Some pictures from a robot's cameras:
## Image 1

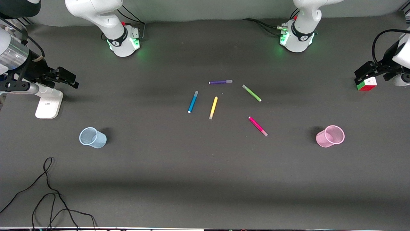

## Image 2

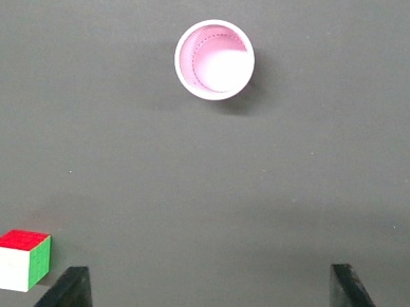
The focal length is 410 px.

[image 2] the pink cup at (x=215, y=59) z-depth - 55 cm
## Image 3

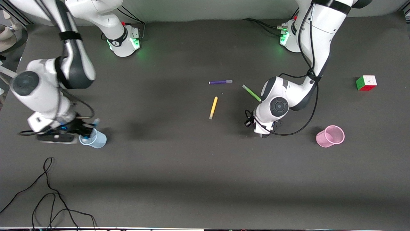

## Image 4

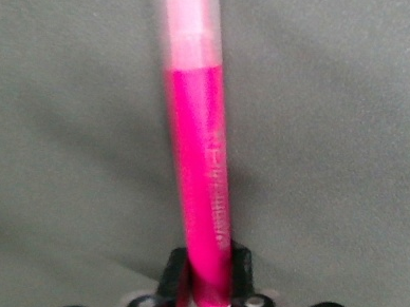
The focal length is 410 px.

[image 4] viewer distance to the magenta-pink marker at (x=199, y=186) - 13 cm
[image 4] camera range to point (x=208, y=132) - 13 cm
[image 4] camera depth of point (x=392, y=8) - 12 cm
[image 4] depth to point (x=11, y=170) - 15 cm
